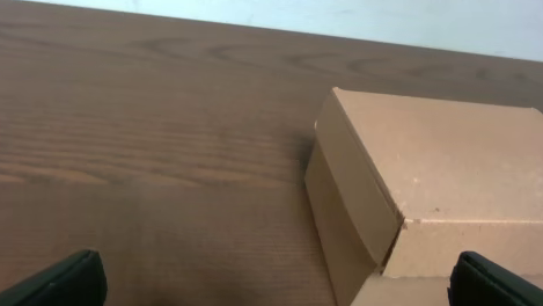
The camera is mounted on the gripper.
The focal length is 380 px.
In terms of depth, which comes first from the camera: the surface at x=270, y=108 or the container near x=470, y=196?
the container near x=470, y=196
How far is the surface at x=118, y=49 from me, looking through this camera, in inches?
about 18.4 inches
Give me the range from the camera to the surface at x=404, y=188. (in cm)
about 20.4 centimetres
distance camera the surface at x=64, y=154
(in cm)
about 32.3 centimetres
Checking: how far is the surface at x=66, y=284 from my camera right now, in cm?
about 8.1 centimetres
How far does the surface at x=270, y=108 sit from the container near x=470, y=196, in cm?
about 26.2 centimetres
